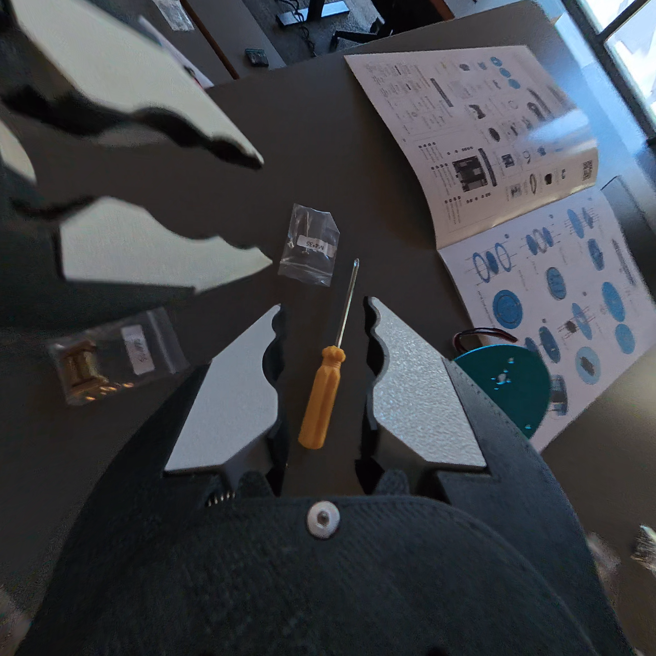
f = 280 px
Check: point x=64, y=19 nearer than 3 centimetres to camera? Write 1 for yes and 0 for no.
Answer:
0
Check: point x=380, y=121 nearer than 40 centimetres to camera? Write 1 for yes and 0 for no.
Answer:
1
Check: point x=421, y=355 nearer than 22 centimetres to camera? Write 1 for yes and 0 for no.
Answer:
1
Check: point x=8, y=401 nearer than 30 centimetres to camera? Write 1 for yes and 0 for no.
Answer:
1
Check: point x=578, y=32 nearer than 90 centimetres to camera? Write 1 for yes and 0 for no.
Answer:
0
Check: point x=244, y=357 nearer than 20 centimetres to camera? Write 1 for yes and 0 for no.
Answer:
1
